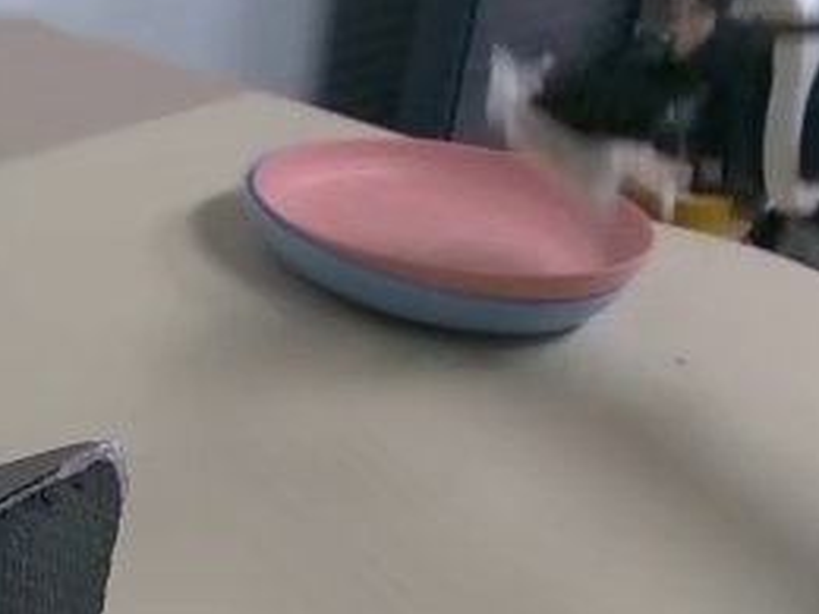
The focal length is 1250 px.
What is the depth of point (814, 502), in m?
0.45
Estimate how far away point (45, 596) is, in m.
0.09
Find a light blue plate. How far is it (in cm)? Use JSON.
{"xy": [407, 300], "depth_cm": 50.1}
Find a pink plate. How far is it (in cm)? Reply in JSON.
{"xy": [426, 212], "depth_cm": 64.3}
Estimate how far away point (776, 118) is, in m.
0.41
